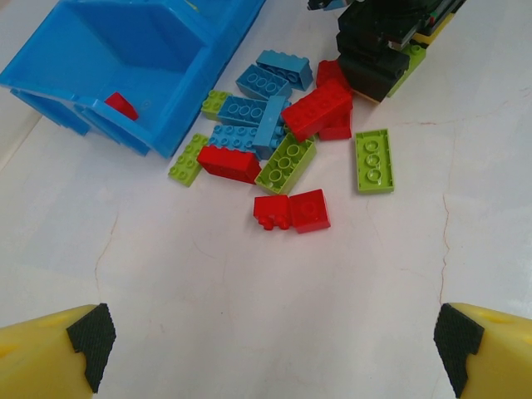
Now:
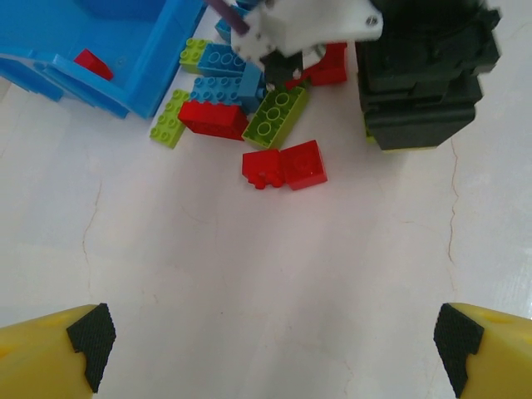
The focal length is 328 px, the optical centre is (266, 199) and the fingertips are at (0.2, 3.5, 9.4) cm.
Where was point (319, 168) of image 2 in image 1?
[324, 214]
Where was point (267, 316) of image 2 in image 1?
[268, 351]
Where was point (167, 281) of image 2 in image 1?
[174, 312]
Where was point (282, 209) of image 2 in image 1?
[287, 250]
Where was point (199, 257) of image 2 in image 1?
[207, 290]
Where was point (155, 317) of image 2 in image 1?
[160, 347]
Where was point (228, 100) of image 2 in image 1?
[243, 147]
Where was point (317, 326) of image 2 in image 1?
[315, 364]
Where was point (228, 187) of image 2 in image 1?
[238, 226]
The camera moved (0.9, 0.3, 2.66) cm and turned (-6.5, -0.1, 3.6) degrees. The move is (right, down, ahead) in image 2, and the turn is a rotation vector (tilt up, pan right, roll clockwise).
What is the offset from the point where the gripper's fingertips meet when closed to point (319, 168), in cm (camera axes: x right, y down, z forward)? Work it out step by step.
Same point in image 1: (324, 214)
Lens distortion: small
With the camera's turn undone = (324, 214) rotated by (6.5, 0.1, -3.6) degrees = (324, 173)
Shift in x = 324 − 319 = 5 px, too small to triangulate
Estimated depth ≈ 26.2 cm
Right of the camera = (x − centre x) × depth / focal length = (319 − 266) × 26.2 / 328 = 4.2 cm
Down from the camera = (y − centre y) × depth / focal length = (168 − 199) × 26.2 / 328 = -2.5 cm
From the fingertips = (right, down, depth) − fingertips = (4.2, -2.5, 26.2) − (0.2, 3.5, 9.4) = (4.0, -6.0, 16.8) cm
Between the fingers? no
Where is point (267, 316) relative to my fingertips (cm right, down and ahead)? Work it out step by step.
Same point in image 1: (268, 351)
Lens distortion: small
With the camera's turn undone = (268, 351) rotated by (6.5, 0.1, -3.6) degrees = (276, 307)
Shift in x = 276 − 267 = 9 px, too small to triangulate
Estimated depth ≈ 26.6 cm
Right of the camera = (x − centre x) × depth / focal length = (267 − 266) × 26.6 / 328 = 0.1 cm
Down from the camera = (y − centre y) × depth / focal length = (316 − 199) × 26.6 / 328 = 9.5 cm
From the fingertips = (right, down, depth) − fingertips = (0.1, 9.5, 26.6) − (0.2, 3.5, 9.4) = (-0.1, 6.0, 17.2) cm
Between the fingers? no
